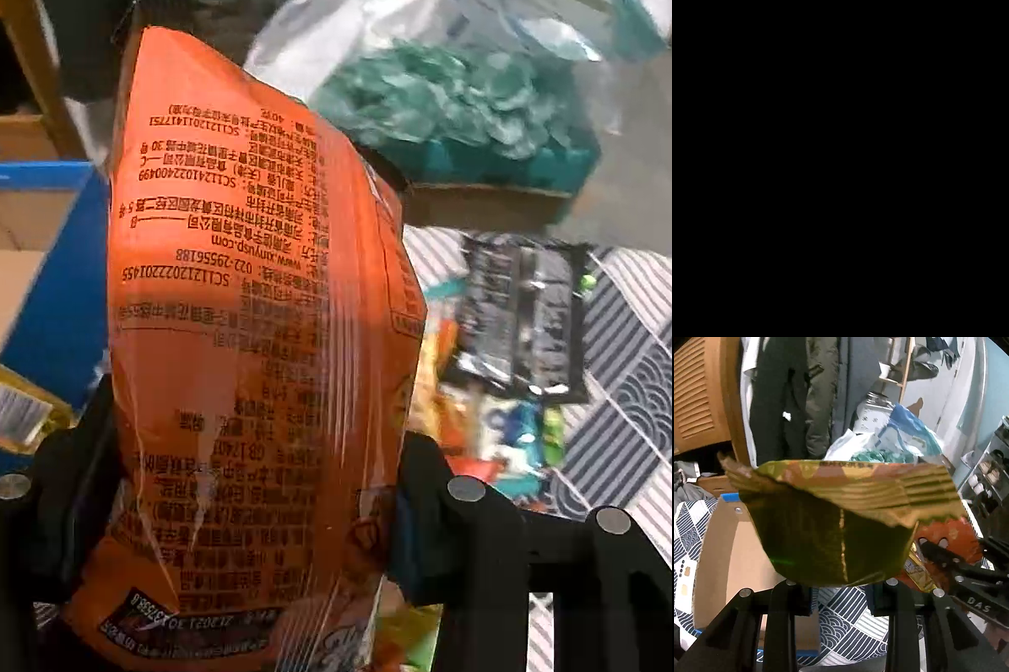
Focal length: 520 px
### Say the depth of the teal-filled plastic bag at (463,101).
It's roughly 446 mm from the lens.

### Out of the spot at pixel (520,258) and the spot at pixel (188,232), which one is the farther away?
The farther one is the spot at pixel (520,258).

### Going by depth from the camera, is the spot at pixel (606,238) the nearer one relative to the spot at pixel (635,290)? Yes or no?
No

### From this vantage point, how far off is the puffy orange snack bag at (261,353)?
The camera is 81 mm from the puffy orange snack bag at (261,353).

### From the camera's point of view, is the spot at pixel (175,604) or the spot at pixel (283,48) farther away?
The spot at pixel (283,48) is the farther one.

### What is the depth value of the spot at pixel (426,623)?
Looks like 210 mm.

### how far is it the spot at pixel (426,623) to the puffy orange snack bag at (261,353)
Roughly 191 mm.

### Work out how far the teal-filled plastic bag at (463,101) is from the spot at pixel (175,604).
My estimate is 478 mm.

